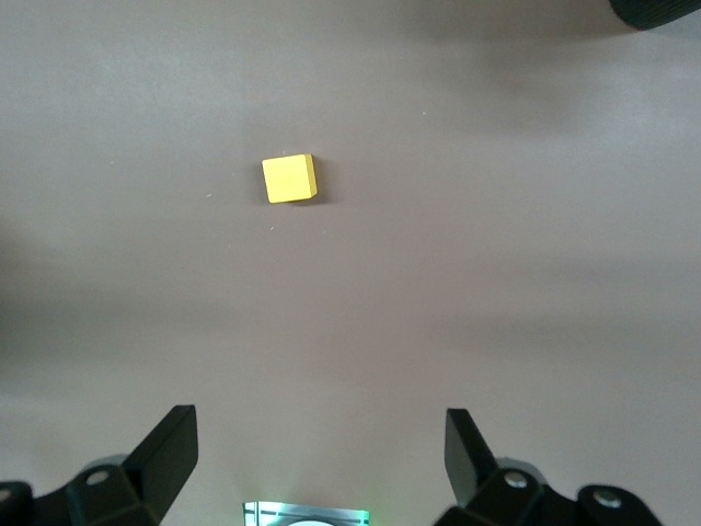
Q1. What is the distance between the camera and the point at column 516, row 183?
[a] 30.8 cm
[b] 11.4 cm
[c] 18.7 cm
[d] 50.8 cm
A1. d

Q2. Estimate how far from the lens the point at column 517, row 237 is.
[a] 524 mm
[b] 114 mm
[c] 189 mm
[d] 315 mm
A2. a

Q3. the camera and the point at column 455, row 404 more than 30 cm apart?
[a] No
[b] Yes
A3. b

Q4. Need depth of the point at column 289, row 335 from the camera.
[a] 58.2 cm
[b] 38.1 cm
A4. a

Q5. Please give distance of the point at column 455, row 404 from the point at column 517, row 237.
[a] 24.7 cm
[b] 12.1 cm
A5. a

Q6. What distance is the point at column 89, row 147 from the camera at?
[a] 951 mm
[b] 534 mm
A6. b

